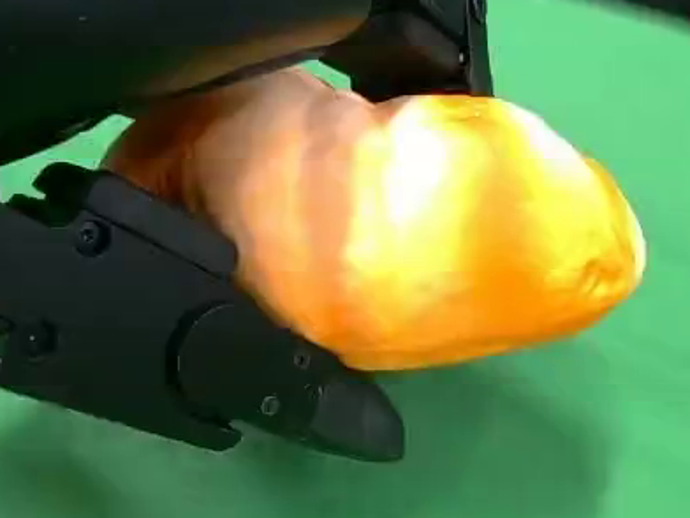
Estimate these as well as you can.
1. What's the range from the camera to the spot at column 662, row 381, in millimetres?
183 mm
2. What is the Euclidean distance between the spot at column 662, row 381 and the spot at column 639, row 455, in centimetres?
3 cm
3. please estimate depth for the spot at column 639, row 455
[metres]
0.16 m
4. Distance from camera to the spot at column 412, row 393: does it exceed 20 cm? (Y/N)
N
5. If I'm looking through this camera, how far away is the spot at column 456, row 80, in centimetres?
13 cm
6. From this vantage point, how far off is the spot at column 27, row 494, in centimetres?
15 cm
